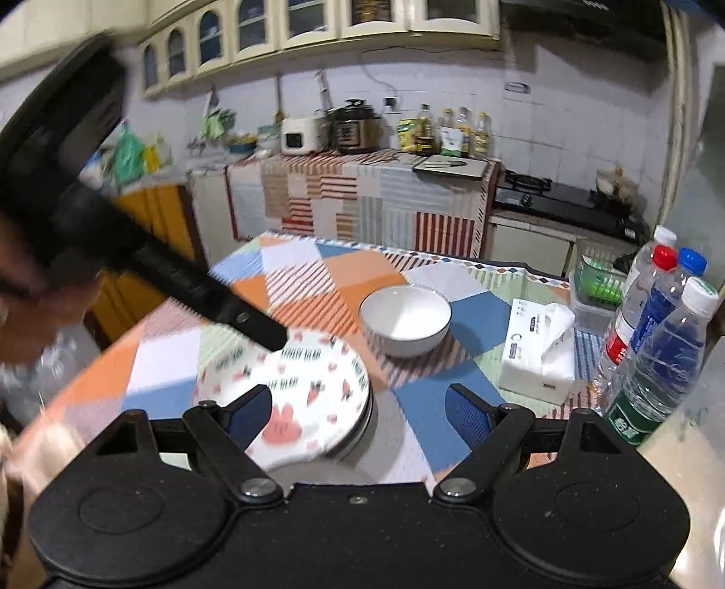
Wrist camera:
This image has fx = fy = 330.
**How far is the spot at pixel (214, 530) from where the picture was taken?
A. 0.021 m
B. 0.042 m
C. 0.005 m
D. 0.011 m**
B. 0.042 m

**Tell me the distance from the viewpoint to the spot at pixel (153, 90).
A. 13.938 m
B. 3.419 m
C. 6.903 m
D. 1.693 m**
D. 1.693 m

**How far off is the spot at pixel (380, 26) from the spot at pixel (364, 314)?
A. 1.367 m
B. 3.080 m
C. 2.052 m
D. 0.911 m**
A. 1.367 m

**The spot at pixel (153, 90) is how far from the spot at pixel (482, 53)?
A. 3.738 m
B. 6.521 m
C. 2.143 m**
C. 2.143 m

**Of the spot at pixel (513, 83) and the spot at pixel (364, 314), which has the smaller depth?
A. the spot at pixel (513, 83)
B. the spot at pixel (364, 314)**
B. the spot at pixel (364, 314)

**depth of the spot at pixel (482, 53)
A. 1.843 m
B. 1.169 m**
B. 1.169 m

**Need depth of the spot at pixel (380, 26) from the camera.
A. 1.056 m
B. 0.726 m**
A. 1.056 m

